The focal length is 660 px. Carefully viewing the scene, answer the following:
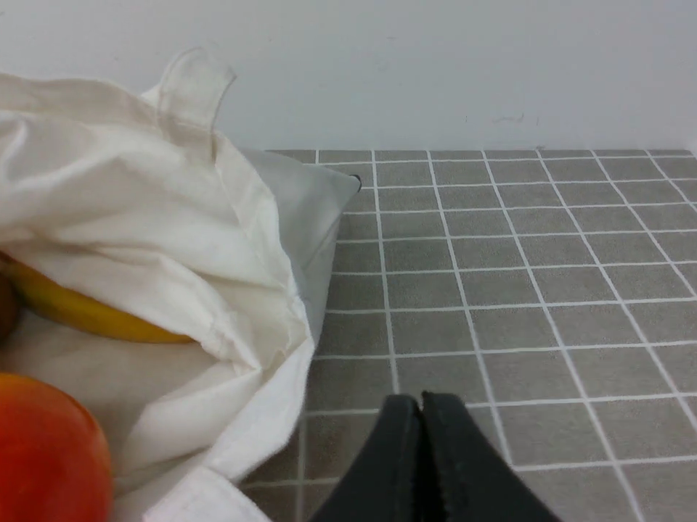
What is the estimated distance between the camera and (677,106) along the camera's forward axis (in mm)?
590

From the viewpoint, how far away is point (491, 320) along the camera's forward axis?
0.418 meters

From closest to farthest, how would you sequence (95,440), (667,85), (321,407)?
(95,440), (321,407), (667,85)

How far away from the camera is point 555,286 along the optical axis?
44.6cm

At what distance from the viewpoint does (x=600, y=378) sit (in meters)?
0.373

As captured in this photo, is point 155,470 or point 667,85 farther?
point 667,85

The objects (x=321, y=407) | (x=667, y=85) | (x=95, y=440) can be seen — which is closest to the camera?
(x=95, y=440)

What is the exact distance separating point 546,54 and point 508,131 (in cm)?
7.9

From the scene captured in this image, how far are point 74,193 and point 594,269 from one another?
0.337 meters

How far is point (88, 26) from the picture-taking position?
1.835 feet

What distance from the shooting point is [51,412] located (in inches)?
10.20

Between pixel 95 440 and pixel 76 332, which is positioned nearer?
pixel 95 440

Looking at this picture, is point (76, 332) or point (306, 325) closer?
point (306, 325)

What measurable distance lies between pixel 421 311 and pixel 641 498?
0.565 feet

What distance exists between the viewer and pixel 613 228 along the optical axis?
505mm

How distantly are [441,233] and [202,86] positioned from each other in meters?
0.234

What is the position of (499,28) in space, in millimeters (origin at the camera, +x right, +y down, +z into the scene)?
(127, -196, 550)

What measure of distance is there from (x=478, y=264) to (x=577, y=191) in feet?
0.484

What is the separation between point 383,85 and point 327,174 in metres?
0.193

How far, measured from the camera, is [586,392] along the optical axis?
0.365m

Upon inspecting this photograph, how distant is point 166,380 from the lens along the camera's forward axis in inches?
14.77

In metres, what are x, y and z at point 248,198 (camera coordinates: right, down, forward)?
(-0.046, -0.029, 0.310)

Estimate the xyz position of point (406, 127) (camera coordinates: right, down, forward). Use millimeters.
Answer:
(55, -126, 615)
